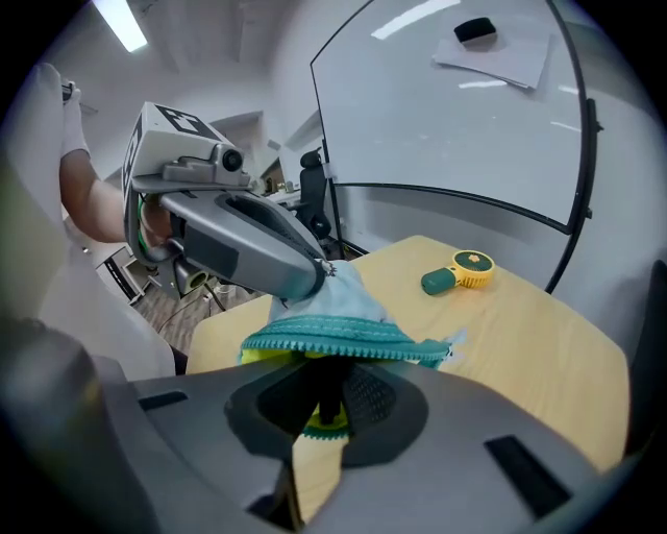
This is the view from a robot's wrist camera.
Question: Tell me the distance from the viewpoint to the pencil pouch located at (340, 308). [cm] Just the number.
Answer: 9.0

Question: Tell me the distance from the viewpoint to the spot at pixel (426, 179). [cm] Just the number.
Answer: 46.9

Question: Tell me the distance from the viewpoint to the spot at pixel (225, 330). [cm] Just the number.
Answer: 23.0

Question: Tell me the distance from the viewpoint to the spot at pixel (281, 146). [cm] Just the number.
Answer: 196.4

